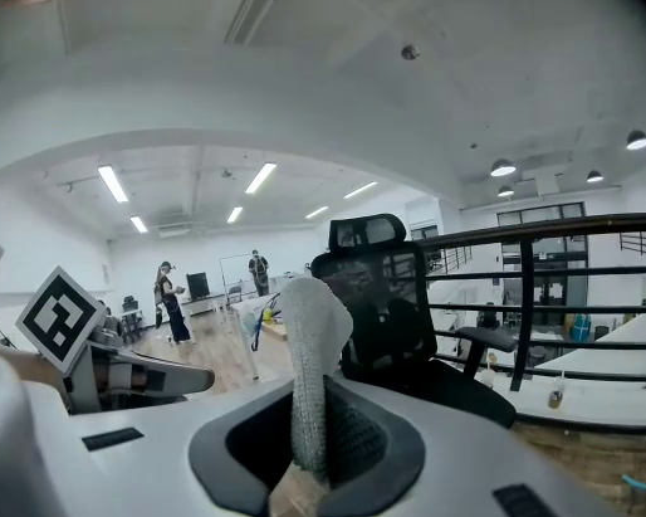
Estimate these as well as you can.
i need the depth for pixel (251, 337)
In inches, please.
32.9 inches.
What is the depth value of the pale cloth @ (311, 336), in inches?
3.8 inches.
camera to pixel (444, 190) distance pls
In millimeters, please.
4159 millimeters.
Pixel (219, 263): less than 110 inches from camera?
No.
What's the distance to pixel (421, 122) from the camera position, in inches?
111.0 inches.
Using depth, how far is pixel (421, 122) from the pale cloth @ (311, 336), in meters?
4.045 meters.
